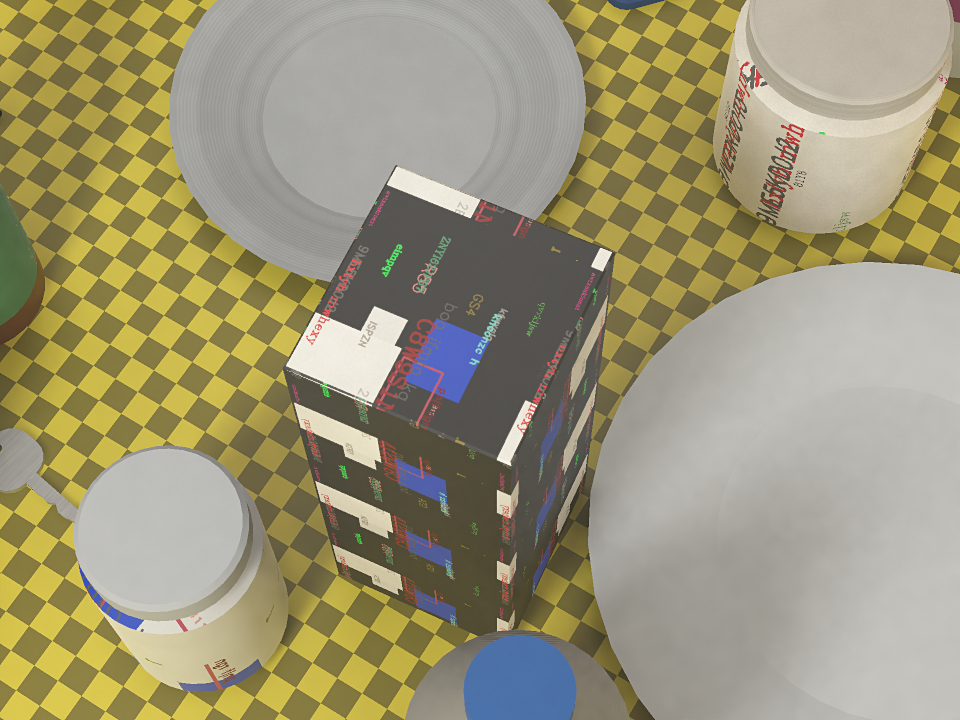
**Give me the range from the camera to the plate at (364,105). Report lengths in millimetres.**
785 mm.

**300 mm: is pixel (554,536) farther than that from the camera? Reply YES or NO.**
YES.

**what is distance of the jar at (182,567) to the camera
Report lengths in millimetres.**
587 mm.

**Okay, how far behind the box at (452,399) does pixel (914,306) sit? Report lengths in millimetres.**
221 mm.

**Need the farther of pixel (606,422) and pixel (185,623) from the camera.**
Pixel (606,422).

**Find which of pixel (462,239) and pixel (507,146) lies farther from the camera.**
Pixel (507,146).

